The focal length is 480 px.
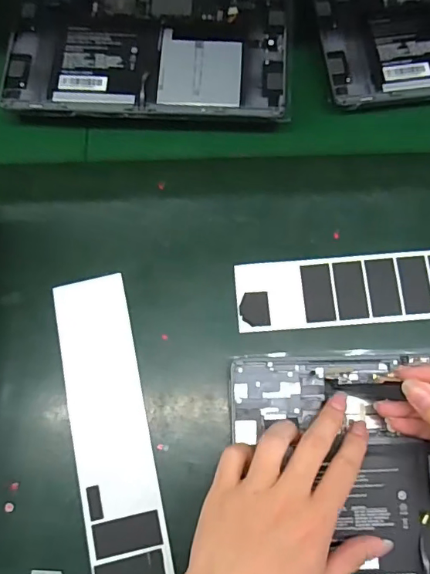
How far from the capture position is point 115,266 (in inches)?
16.26

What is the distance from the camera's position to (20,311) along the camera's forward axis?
0.402m

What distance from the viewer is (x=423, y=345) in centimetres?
36.9

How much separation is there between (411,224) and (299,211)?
3.72 inches

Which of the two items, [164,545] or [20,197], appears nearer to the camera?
[164,545]

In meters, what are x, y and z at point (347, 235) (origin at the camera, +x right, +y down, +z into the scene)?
(0.112, -0.043, 0.407)

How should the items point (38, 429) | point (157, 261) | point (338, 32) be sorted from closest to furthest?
point (38, 429) → point (157, 261) → point (338, 32)

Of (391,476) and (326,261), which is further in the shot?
(326,261)

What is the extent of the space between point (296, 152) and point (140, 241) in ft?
0.516

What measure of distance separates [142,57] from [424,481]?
0.424 meters

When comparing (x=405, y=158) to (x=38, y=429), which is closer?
(x=38, y=429)

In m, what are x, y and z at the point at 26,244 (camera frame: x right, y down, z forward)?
(-0.158, -0.035, 0.414)

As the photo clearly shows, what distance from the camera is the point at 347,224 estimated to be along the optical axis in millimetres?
409

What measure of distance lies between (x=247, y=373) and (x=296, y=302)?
0.262ft

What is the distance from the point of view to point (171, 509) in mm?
347

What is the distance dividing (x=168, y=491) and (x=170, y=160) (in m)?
0.276

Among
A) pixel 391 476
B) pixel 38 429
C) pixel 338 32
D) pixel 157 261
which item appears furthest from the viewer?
pixel 338 32

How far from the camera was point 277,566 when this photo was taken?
0.261 metres

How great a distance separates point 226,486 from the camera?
0.969 feet

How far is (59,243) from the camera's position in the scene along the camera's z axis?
16.28 inches

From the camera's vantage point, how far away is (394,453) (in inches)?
13.14

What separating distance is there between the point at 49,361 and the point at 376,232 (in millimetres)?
288

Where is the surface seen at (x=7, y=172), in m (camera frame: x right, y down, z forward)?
(-0.185, -0.101, 0.444)
